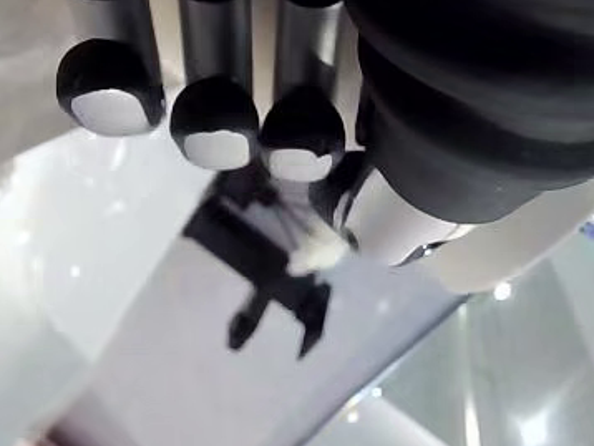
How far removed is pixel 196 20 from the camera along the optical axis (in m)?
0.103

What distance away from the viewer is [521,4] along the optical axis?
52 mm

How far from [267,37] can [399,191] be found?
55mm

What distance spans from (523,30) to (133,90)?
0.235ft

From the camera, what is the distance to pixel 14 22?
0.079 metres

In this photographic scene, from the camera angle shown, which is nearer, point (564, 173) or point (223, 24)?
point (564, 173)

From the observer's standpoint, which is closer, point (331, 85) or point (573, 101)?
point (573, 101)

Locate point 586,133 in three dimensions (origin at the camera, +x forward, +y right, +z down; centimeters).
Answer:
(6.3, 3.5, -1.1)

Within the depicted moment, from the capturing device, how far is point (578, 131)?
63 mm

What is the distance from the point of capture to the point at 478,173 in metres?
0.072

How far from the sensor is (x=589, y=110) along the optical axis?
0.186ft

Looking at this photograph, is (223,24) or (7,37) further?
(223,24)

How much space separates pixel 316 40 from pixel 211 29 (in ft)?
0.075

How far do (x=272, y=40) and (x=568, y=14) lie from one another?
0.076 metres

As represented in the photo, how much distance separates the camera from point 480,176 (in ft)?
0.238

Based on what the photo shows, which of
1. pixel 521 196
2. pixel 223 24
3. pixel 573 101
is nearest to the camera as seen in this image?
pixel 573 101

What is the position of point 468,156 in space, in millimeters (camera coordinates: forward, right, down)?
(70, 24, -9)

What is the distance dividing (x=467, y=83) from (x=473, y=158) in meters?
0.013

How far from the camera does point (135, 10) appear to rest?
0.320ft

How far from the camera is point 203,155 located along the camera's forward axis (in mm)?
114

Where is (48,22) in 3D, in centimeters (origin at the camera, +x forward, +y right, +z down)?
(9.0, -4.7, -3.8)

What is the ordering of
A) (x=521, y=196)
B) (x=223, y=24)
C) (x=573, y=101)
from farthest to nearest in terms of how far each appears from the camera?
(x=223, y=24) → (x=521, y=196) → (x=573, y=101)
